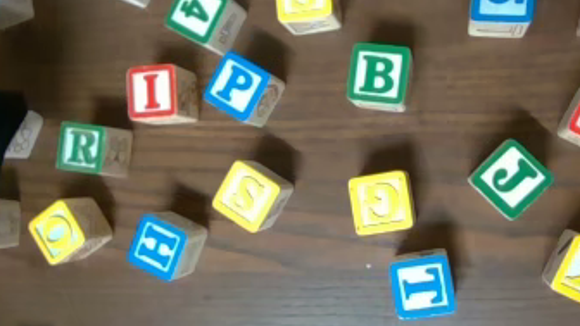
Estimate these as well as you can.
point (563, 264) vs point (316, 102), which is further away
Answer in a sentence.
It's point (316, 102).

How far away from the viewer does point (499, 56) sit? Round it. Tell me briefly.
12 inches from the camera.

In this picture, how far from the camera is point (85, 107)? Round it. Answer in a sentence.
It's roughly 15 inches from the lens.

Work out how far point (563, 264) is from point (425, 230). Round it. Tell me briefly.
3 inches

Give me the direct distance from point (147, 135) to point (316, 102). Round it. Tell me briefly.
~4 inches

Can you tell if point (201, 282) is more than 20 inches away from the camera? True or false?
False.

Check whether the distance from the camera to point (425, 230) is below 26 inches. True or false?
True.

How far off is point (147, 135) from whoever took this picture? Round it. Answer in a sentence.
The camera is 14 inches from point (147, 135).

